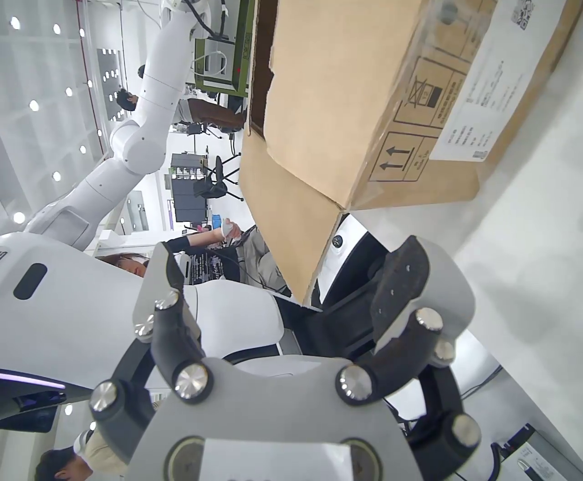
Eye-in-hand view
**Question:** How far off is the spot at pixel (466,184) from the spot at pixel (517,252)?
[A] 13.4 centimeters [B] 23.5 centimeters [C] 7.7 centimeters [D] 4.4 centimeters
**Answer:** C

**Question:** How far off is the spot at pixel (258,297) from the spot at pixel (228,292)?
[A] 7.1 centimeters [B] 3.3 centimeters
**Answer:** A

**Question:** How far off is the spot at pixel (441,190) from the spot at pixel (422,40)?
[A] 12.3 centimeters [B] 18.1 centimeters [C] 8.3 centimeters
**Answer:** A

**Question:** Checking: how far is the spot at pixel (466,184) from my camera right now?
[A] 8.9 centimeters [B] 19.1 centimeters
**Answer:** B

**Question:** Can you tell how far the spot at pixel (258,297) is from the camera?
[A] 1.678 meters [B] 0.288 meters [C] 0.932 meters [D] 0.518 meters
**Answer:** D

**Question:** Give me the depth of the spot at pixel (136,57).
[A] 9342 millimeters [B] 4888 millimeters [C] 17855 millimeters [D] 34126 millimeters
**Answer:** B

